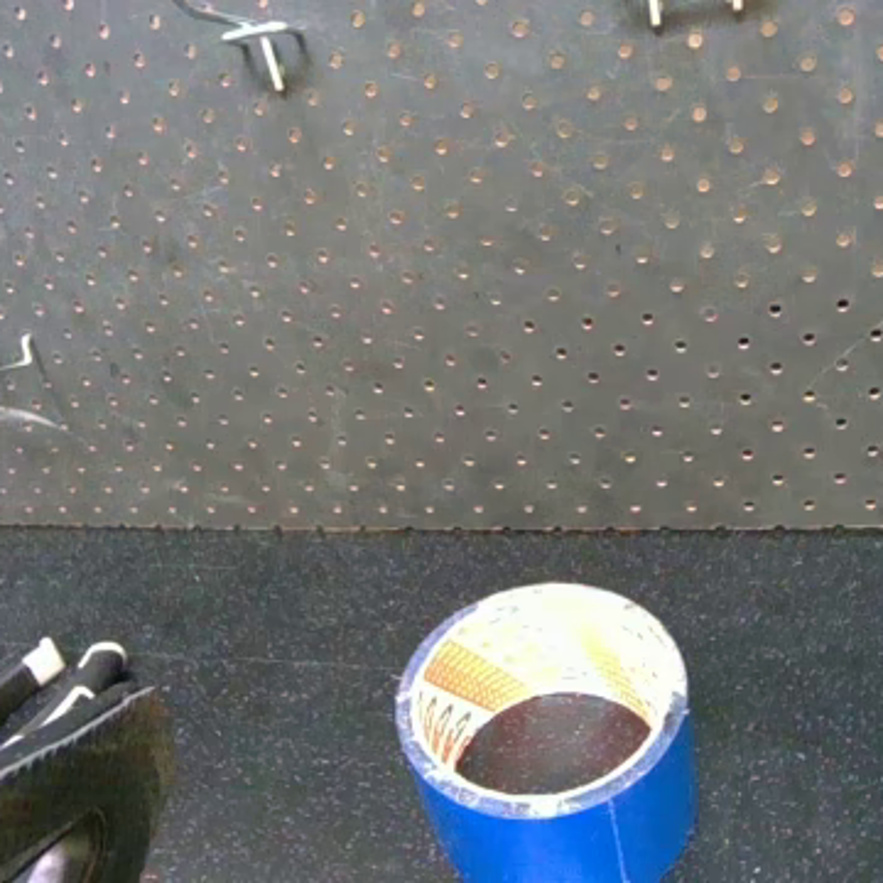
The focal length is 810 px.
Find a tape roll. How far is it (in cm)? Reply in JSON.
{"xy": [545, 673], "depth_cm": 29.7}
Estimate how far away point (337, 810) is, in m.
0.275
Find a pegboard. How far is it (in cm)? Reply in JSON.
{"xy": [795, 266], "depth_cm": 31.1}
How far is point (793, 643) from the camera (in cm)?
30.9
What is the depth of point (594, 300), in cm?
33.7
